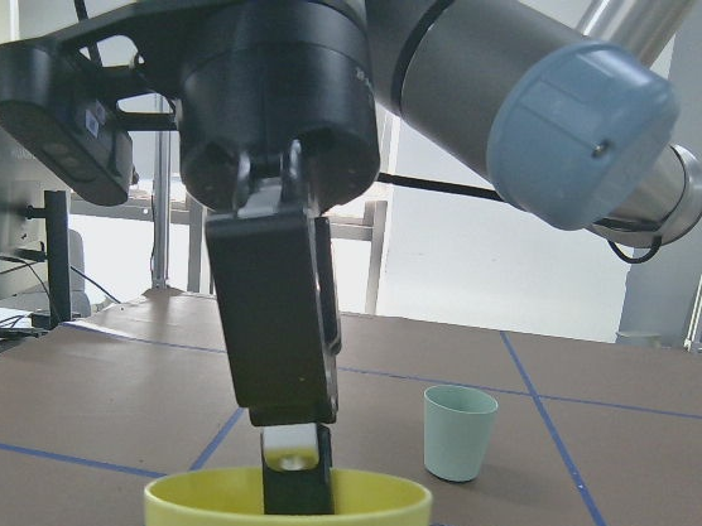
Would a 51mm slot accommodate the green cup at pixel (458, 413) widthwise? Nope
What is the longest measurement of the green cup at pixel (458, 413)? Reply in plain English. around 101mm
